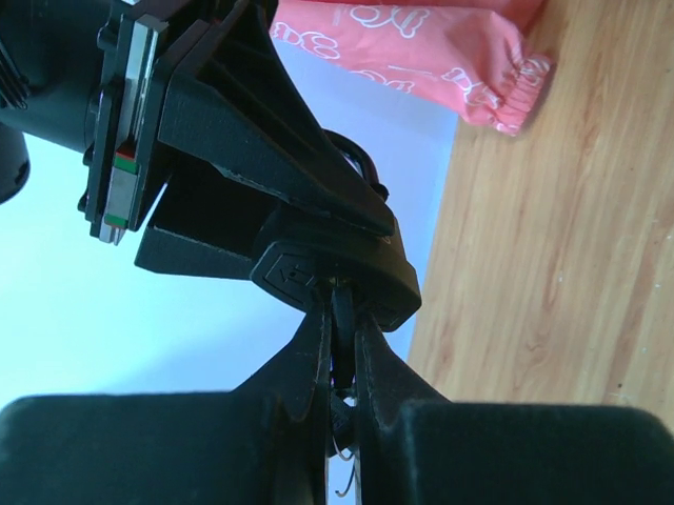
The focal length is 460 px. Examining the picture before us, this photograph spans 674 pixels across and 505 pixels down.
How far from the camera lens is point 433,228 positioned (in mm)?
730

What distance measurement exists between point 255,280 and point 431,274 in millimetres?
566

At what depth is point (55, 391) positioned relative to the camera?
727mm

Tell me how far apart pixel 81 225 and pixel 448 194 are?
1.786 ft

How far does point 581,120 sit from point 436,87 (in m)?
0.148

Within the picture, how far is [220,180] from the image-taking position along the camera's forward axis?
0.570 feet

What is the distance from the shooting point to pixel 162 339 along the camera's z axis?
2.414 ft

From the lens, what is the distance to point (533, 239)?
0.412 m

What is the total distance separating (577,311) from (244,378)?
1.868ft

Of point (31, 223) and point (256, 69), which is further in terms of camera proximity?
point (31, 223)

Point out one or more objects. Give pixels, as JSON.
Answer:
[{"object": "thin key", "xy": [343, 346]}]

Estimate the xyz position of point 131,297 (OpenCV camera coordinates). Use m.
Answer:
(-0.321, 0.070, 0.714)

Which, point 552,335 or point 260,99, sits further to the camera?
point 552,335

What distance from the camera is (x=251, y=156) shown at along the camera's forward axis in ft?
0.442

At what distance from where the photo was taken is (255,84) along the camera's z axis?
16.5cm

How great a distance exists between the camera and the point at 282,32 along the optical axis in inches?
17.34

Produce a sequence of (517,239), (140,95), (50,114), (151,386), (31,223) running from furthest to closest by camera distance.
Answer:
(151,386) > (31,223) > (517,239) > (50,114) > (140,95)

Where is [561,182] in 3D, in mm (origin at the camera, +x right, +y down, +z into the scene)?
(192, -60, 382)
